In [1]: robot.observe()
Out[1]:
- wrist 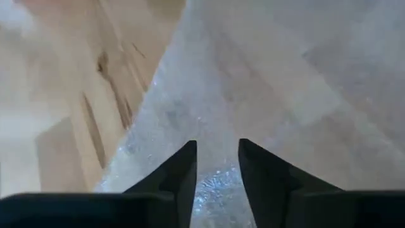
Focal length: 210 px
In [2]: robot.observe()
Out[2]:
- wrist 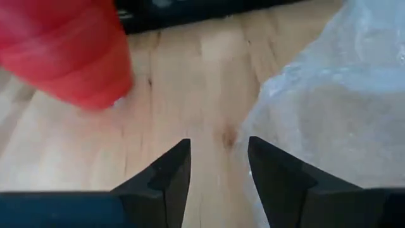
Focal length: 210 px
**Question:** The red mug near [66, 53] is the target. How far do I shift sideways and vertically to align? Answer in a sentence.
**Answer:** Move 10.0 cm to the left and 4.6 cm up to align with the red mug near [66, 53].

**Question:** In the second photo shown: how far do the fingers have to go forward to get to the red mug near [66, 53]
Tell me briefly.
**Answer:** 4.5 cm in the pointing direction.

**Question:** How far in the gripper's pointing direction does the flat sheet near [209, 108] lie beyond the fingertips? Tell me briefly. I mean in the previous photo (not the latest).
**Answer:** I'd say 7.6 cm.

